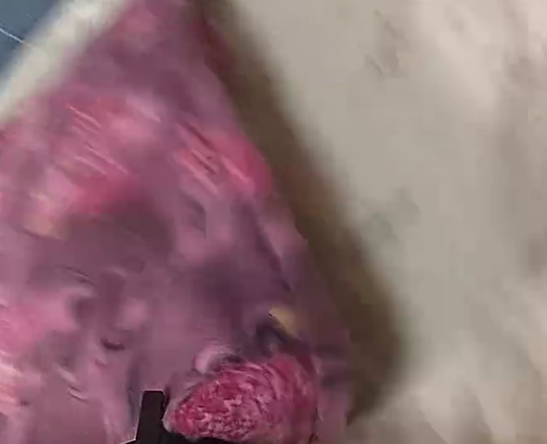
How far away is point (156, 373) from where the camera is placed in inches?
5.34

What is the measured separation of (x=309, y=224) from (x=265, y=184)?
2.0 centimetres

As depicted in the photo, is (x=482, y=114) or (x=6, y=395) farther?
(x=6, y=395)

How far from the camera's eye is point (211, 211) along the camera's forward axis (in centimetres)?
14.8

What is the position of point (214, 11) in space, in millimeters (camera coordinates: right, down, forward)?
(-25, -102, 226)

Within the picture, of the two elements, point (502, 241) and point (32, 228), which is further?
point (32, 228)

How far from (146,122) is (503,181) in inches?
4.68

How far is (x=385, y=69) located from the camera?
0.150m

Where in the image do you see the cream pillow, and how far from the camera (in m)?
[450, 86], 0.134 m

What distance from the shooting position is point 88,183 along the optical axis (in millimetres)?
181

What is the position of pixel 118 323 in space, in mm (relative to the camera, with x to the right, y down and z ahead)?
(-48, 32, 149)

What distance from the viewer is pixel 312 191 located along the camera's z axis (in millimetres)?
158

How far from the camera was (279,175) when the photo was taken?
169 millimetres

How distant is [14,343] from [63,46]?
0.271 m

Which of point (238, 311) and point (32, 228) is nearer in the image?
point (238, 311)

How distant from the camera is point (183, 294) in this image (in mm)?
141

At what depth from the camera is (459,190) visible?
0.127m

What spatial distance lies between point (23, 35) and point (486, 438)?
0.496 m
